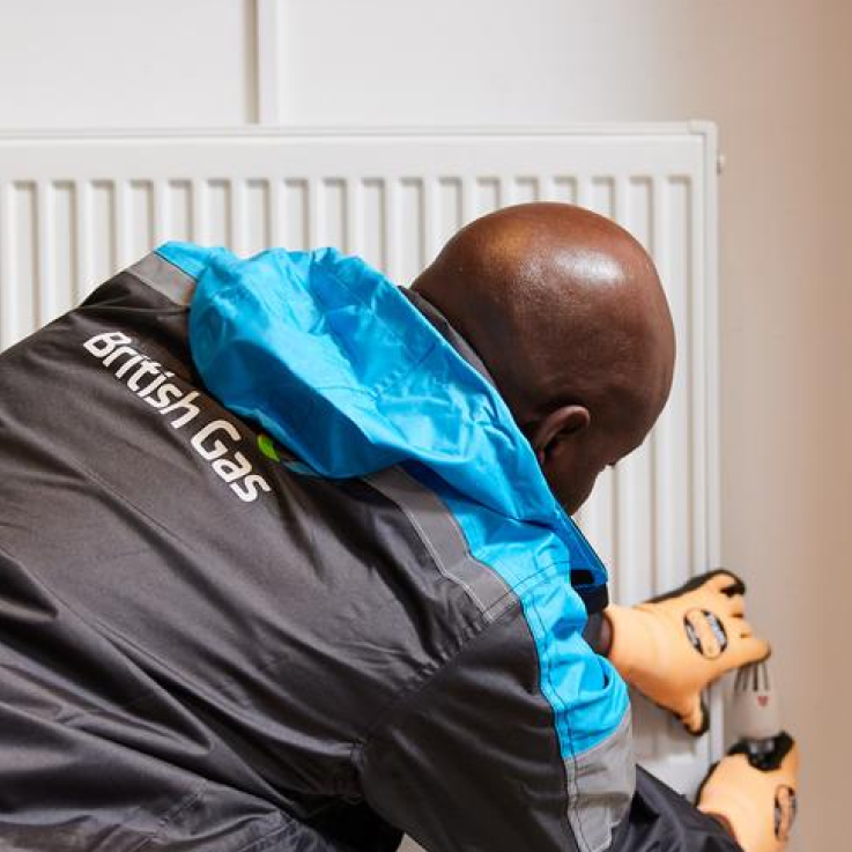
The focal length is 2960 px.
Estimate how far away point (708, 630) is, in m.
2.491
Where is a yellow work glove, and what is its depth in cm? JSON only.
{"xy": [684, 644], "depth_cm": 246.8}
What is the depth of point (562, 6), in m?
2.599
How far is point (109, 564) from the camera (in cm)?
183.0
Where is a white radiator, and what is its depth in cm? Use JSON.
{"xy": [63, 216], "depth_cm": 253.5}
